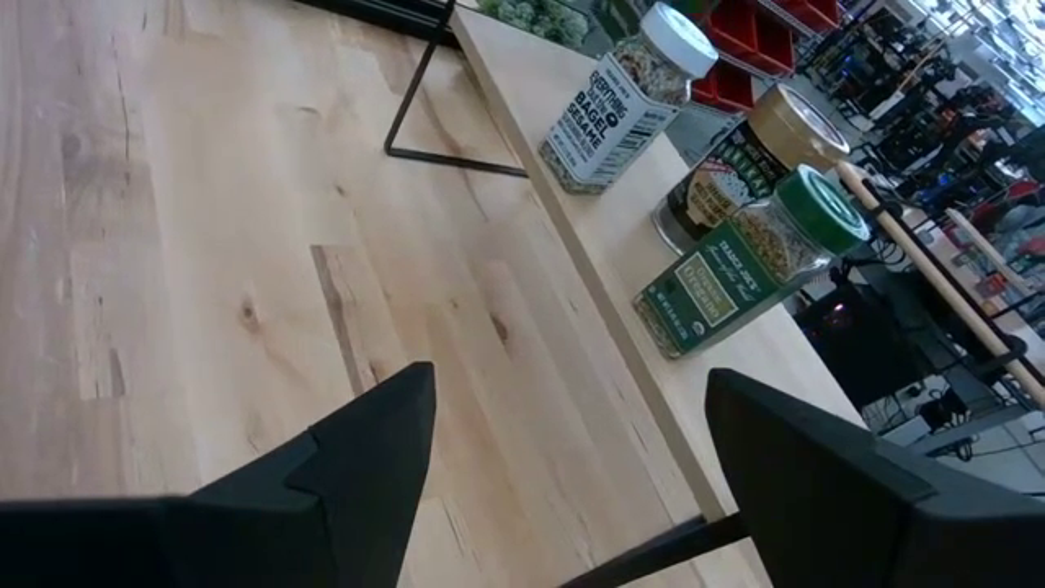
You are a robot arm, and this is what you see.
**In a left-right mirrored copy of this photo, which side shows the round green lid seen at 828,219, left or right?**
left

**Which way should the camera turn, right or left, for the green-lidded jar seen at 778,242 to still be visible after whatever is at the centre of the current view has left the frame?**
right

**To slide the round green lid seen at 828,219 to the horizontal centre of the photo, which way should it move, left or right?**
left

